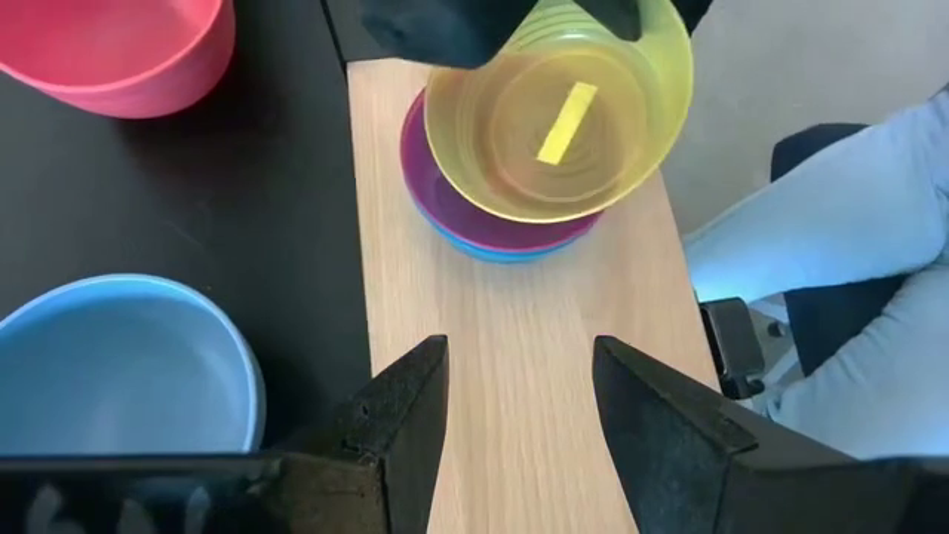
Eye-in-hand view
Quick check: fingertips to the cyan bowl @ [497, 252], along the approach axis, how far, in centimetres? 15.9 cm.
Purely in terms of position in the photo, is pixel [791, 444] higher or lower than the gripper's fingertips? Lower.
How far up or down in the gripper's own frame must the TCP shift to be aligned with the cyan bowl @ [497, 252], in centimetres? 2.6 cm down.
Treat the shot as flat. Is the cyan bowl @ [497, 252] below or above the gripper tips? Above.
